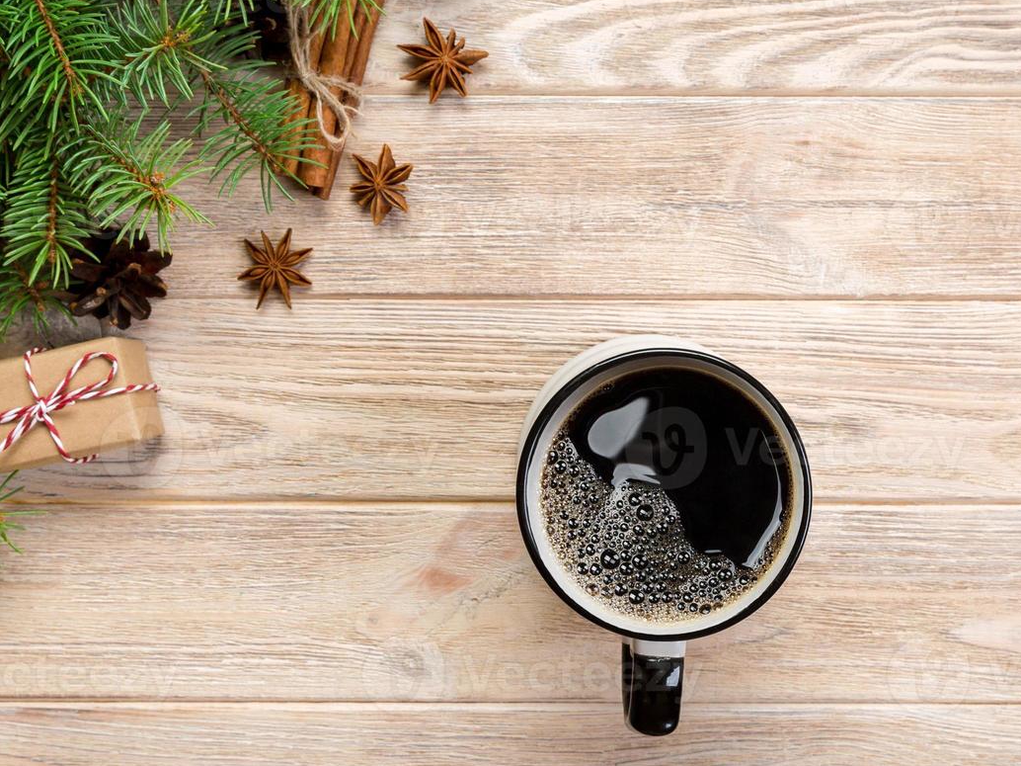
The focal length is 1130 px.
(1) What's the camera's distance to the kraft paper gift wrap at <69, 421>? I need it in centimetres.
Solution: around 35.7 centimetres
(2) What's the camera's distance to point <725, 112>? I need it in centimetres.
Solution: around 37.9 centimetres
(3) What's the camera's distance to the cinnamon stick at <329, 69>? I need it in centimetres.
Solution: around 36.7 centimetres
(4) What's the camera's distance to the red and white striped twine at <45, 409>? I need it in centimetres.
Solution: around 35.4 centimetres
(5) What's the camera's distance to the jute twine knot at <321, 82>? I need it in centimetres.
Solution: around 36.4 centimetres
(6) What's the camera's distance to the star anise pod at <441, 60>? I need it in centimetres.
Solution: around 37.0 centimetres
